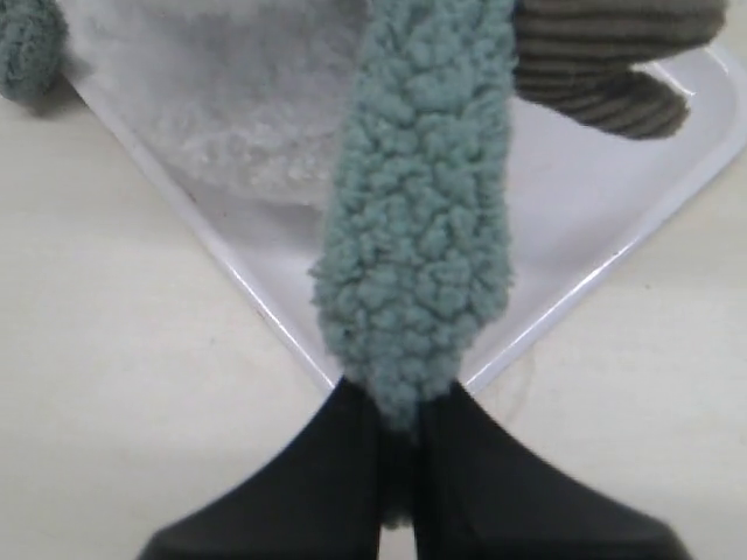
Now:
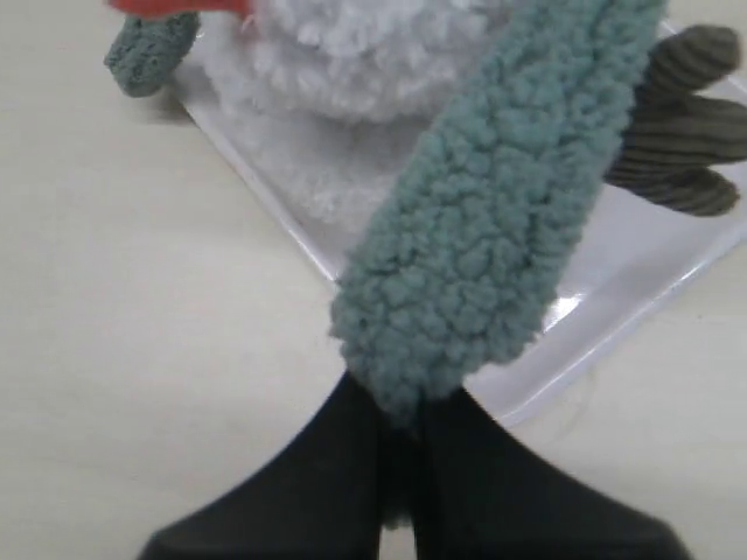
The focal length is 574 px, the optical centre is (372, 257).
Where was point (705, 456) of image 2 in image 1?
[662, 444]
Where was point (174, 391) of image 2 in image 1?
[45, 408]
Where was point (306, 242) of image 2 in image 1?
[203, 224]
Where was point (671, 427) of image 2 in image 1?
[622, 413]
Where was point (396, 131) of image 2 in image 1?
[271, 51]
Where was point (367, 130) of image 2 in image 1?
[235, 52]
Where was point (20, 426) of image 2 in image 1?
out of view
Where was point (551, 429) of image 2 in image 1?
hidden
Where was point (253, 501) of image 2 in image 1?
on the gripper
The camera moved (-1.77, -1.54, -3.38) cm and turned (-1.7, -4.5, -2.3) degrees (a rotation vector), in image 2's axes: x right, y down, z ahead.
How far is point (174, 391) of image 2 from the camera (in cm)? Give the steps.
Same point in image 1: (45, 408)
Lens distortion: small
With the camera's turn undone = (45, 408) rotated by (1.7, 4.5, 2.3) degrees = (99, 373)
Parallax in x = 99 - 174 = -75 px
Pixels from centre = 99 - 372 = -273 px
Depth = (focal length × move right - pixels from centre × move ahead) / parallax = (574 × (-1.77) - (-273) × (-3.38)) / (-75) = (-1015.98 - 922.74) / (-75) = -1938.72 / (-75) = 25.8 cm
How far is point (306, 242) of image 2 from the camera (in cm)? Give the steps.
Same point in image 1: (203, 224)
Lens distortion: small
With the camera's turn undone = (203, 224) rotated by (1.7, 4.5, 2.3) degrees = (252, 202)
Parallax in x = 252 - 306 = -54 px
Pixels from centre = 252 - 372 = -120 px
Depth = (focal length × move right - pixels from centre × move ahead) / parallax = (574 × (-1.77) - (-120) × (-3.38)) / (-54) = (-1015.98 - 405.6) / (-54) = -1421.58 / (-54) = 26.3 cm
